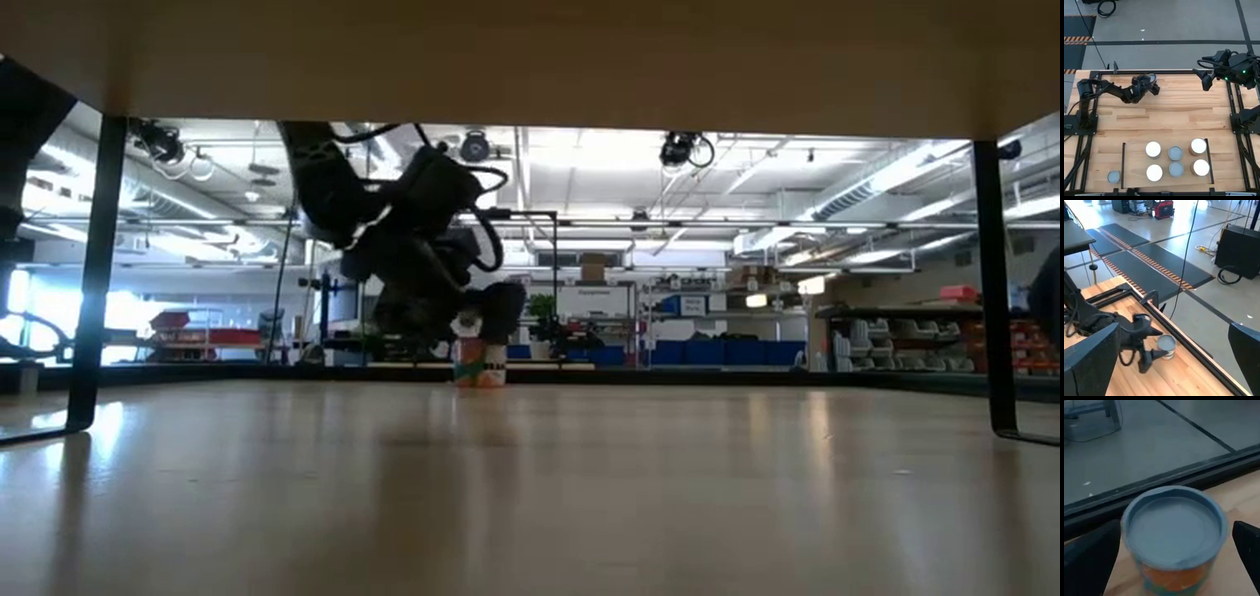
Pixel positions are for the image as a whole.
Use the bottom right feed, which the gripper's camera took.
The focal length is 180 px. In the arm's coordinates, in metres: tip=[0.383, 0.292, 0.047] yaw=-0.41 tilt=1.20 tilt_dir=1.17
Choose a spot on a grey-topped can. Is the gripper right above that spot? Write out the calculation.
Grey-topped can: at (1174, 535)
Where the gripper would land: (1181, 534)
Error right in the image ≈ -0.004 m
Error up in the image ≈ -0.001 m
Image right, in the arm's axes = (cos(yaw), sin(yaw)) = (cos(-0.41), sin(-0.41)) = (0.917, -0.399)
Image up, in the arm's axes = (-sin(yaw), cos(yaw)) = (0.399, 0.917)
Move = error right × image right + error up × image up = -0.004 × (0.917, -0.399) + (-0.001) × (0.399, 0.917) = (-0.004, 0.001) m
New position = tip + move = (0.383, 0.292) + (-0.004, 0.001) = (0.379, 0.293) m
Distance to move = √((-0.004)² + 0.001²) = 0.004 m
Lined up (within 0.02 m)? 0.004 < 0.02, so yes
